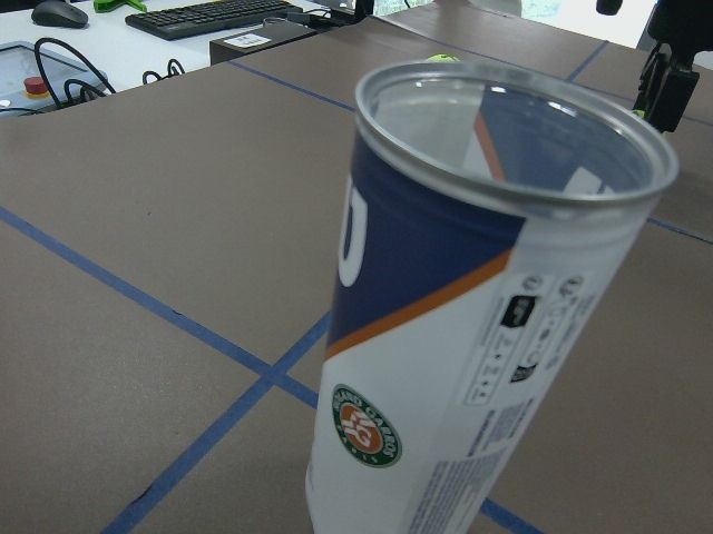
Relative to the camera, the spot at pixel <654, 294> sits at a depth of 44 cm.
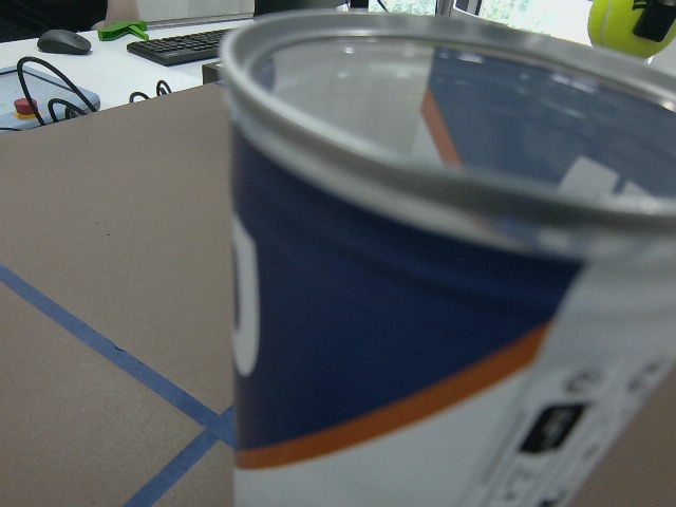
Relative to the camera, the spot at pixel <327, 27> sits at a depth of 24 cm.
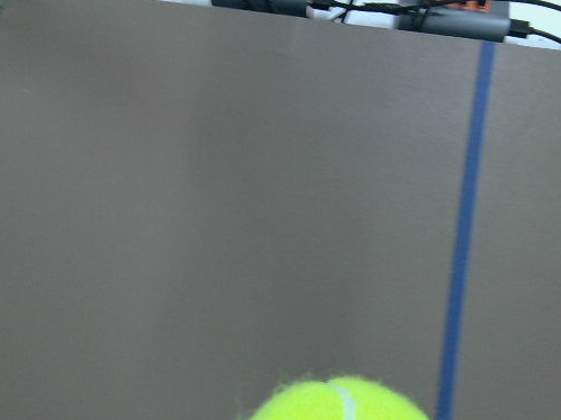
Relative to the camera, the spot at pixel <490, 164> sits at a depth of 36 cm.
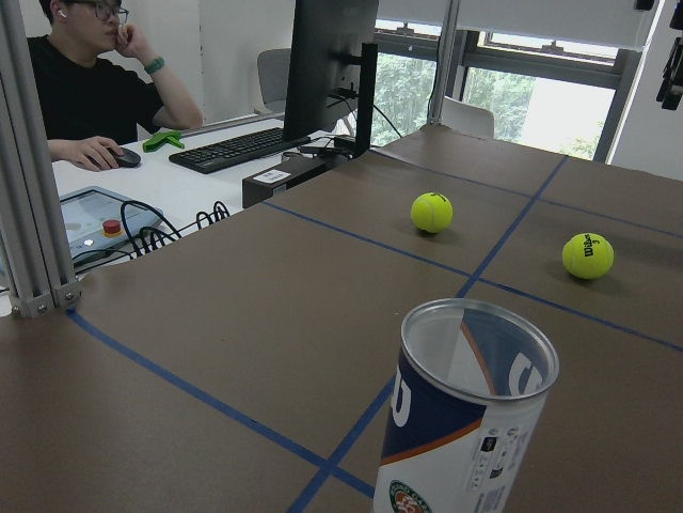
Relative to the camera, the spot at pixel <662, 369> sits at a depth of 58 cm.
